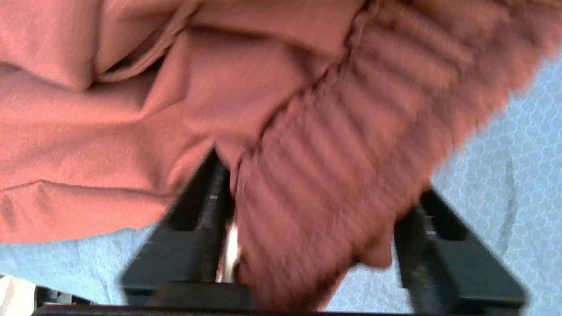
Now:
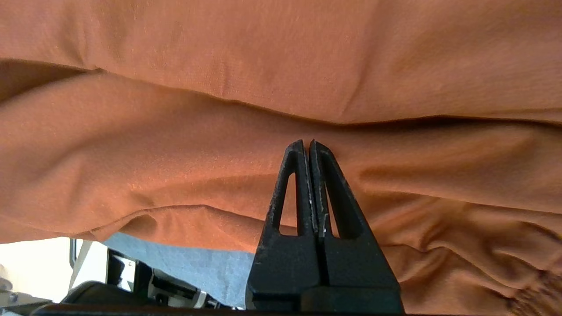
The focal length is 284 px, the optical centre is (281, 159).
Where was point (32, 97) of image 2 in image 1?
out of view
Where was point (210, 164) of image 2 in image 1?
[30, 143]
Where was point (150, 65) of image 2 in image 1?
out of view
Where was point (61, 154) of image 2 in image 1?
out of view
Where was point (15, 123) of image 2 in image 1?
out of view
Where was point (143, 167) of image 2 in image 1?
out of view
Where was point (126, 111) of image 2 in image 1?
out of view
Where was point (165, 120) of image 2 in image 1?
out of view
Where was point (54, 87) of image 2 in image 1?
out of view
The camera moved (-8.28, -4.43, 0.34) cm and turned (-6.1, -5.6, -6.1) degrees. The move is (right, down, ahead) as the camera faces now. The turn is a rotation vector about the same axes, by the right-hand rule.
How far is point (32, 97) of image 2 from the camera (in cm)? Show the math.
Same point in image 1: out of view, so can't triangulate
Depth by eye ~ 17.3 cm
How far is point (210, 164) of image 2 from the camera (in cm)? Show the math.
Same point in image 1: (30, 143)
Lens distortion: small
Without the rotation = (30, 143) rotated by (6.1, 5.6, 6.1) degrees = (77, 91)
Parallax in x = 77 - 210 = -133 px
Pixels from centre = 77 - 281 = -204 px
Depth = (focal length * move right - pixels from centre * move ahead) / parallax = (284 * (-8.28) - (-204) * 0.34) / (-133) = (-2351.52 - (-69.36)) / (-133) = -2282.16 / (-133) = 17.2 cm
